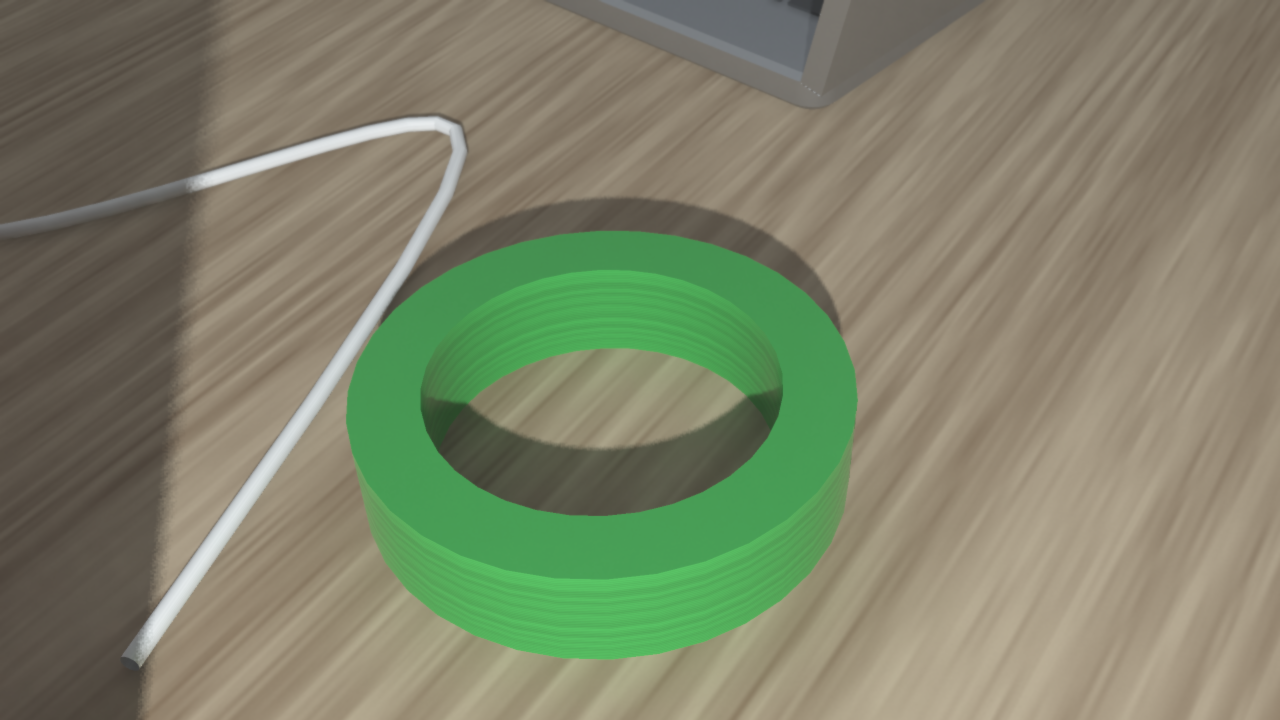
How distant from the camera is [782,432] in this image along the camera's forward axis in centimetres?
27.0

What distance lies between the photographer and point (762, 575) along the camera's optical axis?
259 millimetres

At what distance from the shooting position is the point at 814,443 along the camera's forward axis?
0.878 ft

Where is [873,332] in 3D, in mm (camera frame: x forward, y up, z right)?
(329, 7, 57)

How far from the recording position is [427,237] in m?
0.359

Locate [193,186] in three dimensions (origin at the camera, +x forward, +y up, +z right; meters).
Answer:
(0.380, 0.049, -0.126)

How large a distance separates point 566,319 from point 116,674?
0.124 m

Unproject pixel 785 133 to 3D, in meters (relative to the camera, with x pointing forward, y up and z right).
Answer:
(0.398, 0.067, 0.043)

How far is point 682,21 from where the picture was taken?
1.399 ft

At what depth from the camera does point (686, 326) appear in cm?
31.6

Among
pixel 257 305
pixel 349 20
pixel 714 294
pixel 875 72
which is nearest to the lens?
pixel 714 294

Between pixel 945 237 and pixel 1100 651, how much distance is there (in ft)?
0.438

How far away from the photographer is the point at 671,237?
32.0cm

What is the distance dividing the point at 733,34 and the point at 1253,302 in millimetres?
173

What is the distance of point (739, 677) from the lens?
0.255m

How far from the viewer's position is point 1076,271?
0.345 meters

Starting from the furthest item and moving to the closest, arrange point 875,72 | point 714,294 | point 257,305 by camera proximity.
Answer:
point 875,72, point 257,305, point 714,294

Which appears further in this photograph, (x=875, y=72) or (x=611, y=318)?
(x=875, y=72)

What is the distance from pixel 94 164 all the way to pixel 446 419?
0.533 feet

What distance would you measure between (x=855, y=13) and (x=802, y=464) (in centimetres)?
16.8

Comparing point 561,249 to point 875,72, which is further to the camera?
point 875,72

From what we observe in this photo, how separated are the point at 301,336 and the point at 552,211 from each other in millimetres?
79
